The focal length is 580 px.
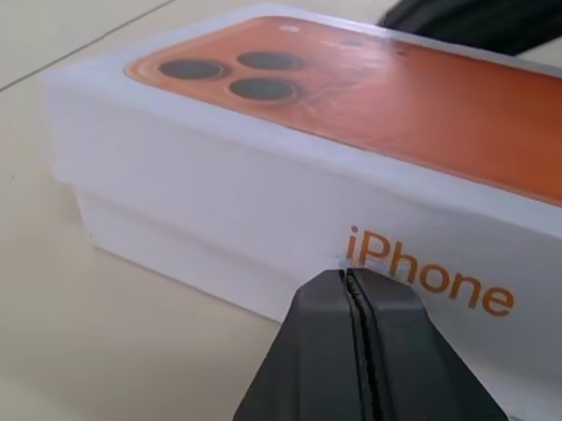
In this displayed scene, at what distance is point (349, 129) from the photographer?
0.107m

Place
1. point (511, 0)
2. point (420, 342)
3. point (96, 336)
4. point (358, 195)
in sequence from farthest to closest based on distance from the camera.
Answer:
point (511, 0)
point (96, 336)
point (358, 195)
point (420, 342)

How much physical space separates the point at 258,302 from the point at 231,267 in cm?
1.0

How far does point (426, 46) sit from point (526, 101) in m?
0.038

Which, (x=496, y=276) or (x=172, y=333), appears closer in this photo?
(x=496, y=276)

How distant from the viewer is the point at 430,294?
0.097m

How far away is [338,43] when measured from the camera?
15.6 cm

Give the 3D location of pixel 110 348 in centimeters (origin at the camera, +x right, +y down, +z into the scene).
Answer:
(-3.5, 2.9, 12.1)

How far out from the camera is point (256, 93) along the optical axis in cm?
12.1

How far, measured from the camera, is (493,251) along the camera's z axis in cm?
8.8

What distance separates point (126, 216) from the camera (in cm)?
13.3

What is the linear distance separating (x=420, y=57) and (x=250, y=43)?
4.3 cm

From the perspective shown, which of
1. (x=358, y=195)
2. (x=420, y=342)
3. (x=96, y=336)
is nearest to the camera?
(x=420, y=342)

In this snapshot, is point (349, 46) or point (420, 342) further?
point (349, 46)

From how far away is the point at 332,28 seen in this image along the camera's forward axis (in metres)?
0.165

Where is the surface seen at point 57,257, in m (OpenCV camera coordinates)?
(-0.056, 0.012, 0.145)

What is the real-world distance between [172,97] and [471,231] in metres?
0.062

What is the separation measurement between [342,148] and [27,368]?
76mm

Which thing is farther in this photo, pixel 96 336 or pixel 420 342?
pixel 96 336

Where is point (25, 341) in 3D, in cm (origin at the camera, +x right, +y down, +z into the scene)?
(-5.4, 2.8, 12.2)

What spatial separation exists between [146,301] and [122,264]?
15mm

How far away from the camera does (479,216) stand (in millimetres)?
87

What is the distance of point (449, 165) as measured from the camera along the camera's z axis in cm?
9.8
